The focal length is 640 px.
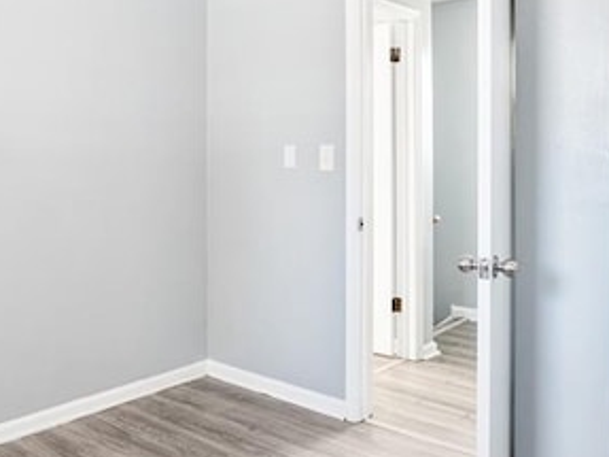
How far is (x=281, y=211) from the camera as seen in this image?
343 cm

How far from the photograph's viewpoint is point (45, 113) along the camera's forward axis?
9.33 ft

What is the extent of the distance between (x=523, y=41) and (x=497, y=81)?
0.33 m

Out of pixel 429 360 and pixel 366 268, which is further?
pixel 429 360

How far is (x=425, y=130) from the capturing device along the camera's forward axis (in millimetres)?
4183

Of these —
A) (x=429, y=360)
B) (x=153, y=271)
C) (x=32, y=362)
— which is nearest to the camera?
(x=32, y=362)

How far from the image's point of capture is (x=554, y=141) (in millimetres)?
2201

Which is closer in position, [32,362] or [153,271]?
[32,362]

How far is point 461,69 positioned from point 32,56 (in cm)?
344

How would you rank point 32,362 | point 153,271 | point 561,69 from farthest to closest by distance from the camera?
point 153,271 > point 32,362 > point 561,69

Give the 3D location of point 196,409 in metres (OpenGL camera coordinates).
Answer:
(-0.56, -0.90, -3.31)

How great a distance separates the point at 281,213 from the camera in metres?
3.43

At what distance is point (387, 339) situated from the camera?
4.32m

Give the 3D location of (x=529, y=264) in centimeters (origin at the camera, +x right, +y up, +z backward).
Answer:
(75, -11, -230)

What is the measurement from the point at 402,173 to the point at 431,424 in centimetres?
151

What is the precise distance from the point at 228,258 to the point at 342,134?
1.03 metres

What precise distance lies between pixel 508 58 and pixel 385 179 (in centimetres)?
197

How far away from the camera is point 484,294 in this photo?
1.97m

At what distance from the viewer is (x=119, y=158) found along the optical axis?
321 centimetres

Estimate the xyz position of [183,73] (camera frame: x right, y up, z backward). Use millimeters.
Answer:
(-691, 882, -3495)

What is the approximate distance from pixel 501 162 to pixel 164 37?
2.06m

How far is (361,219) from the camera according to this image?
125 inches

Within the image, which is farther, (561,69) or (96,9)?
(96,9)
